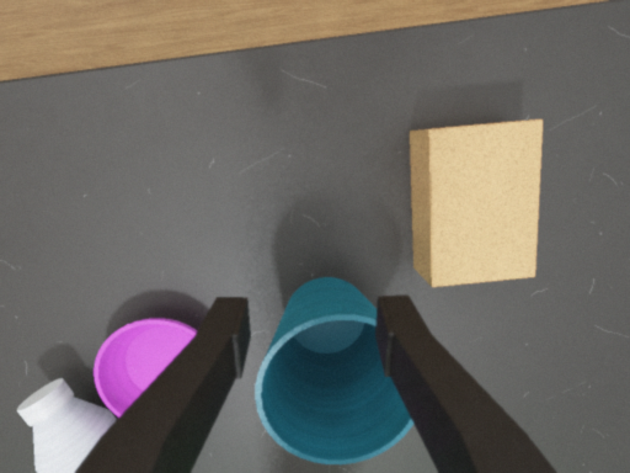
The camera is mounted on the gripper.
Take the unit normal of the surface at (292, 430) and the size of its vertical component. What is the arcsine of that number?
Around 8 degrees.
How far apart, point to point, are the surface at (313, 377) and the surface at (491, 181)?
Around 17.2 cm.
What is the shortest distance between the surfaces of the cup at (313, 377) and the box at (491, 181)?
Around 3.7 cm.
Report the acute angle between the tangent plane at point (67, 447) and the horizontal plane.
Around 38 degrees.
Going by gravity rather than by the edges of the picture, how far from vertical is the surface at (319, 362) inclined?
Around 9 degrees.
